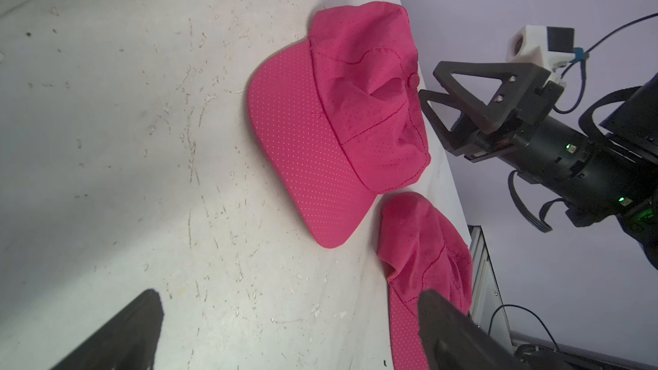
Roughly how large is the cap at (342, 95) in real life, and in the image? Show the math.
True span ≈ 17.4 cm
Endpoints: (308, 35), (396, 188)
Span in the image = √((396 − 308)² + (188 − 35)²) = 177 px
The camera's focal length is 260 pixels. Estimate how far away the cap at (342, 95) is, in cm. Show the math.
Distance from the camera = focal length × true span ÷ span in the image = 260 × 17.4 ÷ 177 = 25.6 cm
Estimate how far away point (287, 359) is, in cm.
19.3
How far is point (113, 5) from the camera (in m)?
0.150
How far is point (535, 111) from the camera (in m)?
0.236
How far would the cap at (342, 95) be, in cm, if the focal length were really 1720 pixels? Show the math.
Distance from the camera = focal length × true span ÷ span in the image = 1720 × 17.4 ÷ 177 = 169.1 cm
